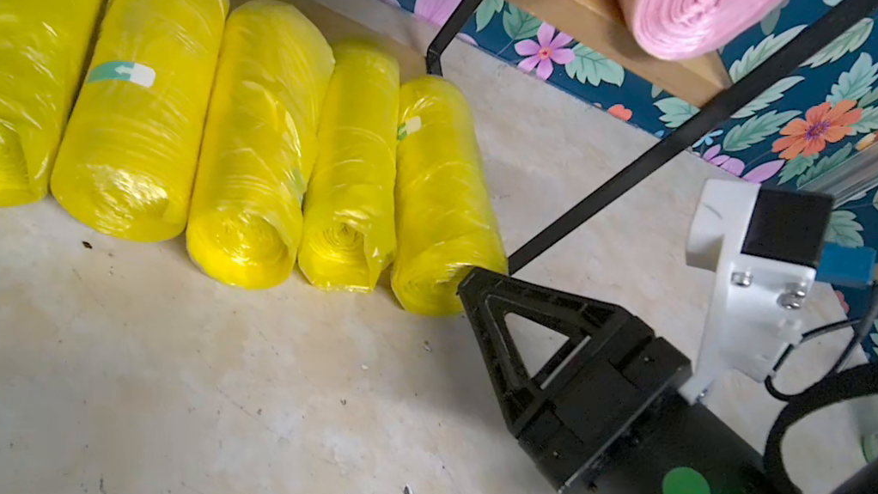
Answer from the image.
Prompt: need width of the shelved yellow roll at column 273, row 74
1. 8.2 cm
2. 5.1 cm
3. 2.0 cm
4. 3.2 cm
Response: 2

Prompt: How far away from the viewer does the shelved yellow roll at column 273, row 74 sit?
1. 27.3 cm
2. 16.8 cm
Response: 1

